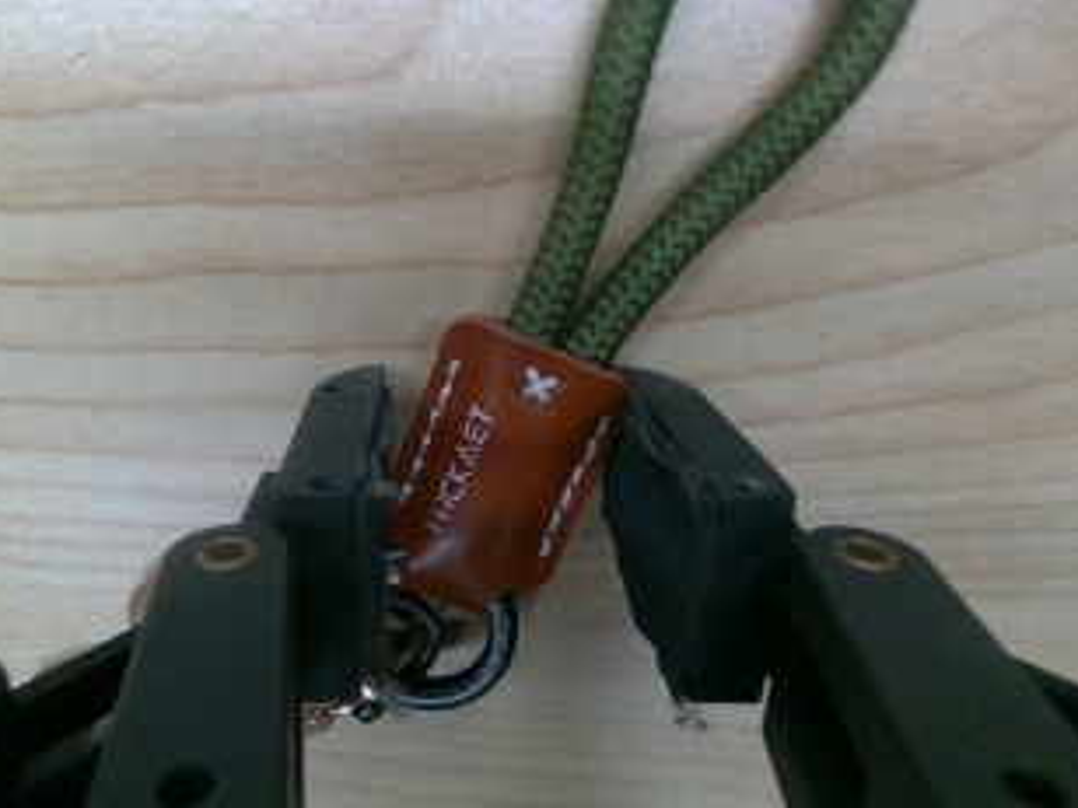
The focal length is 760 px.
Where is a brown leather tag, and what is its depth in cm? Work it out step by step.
Location: (498, 463)
Edges: (448, 603), (542, 347)
Size in pixels = √((542 − 448)² + (603 − 347)²) = 273 px
True size ≈ 3.1 cm
Distance = focal length × true size ÷ size in pixels = 760 × 3.1 ÷ 273 = 8.6 cm
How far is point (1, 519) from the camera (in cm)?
11.3
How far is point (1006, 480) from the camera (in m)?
0.11
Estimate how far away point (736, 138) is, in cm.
9.4
